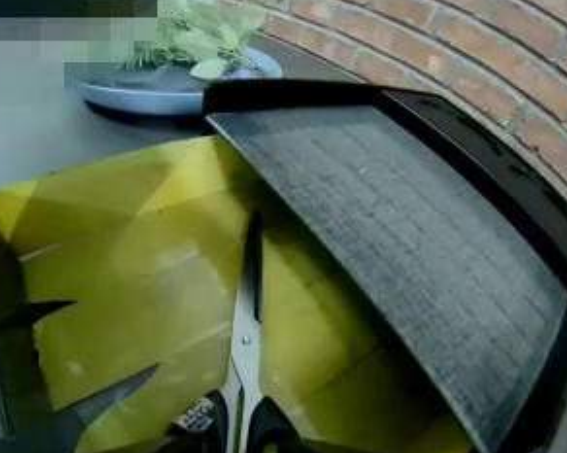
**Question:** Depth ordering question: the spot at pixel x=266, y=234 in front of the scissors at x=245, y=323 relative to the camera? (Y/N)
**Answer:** N

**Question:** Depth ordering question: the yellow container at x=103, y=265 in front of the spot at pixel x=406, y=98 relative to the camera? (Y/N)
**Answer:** Y

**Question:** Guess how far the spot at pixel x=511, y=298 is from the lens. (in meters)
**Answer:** 0.12 m

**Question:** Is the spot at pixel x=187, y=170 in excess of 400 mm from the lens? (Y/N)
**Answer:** N

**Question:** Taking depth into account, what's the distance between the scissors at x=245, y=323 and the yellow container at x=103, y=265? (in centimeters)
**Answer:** 8 cm

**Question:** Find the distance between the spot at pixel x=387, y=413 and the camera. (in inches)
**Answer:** 5 in

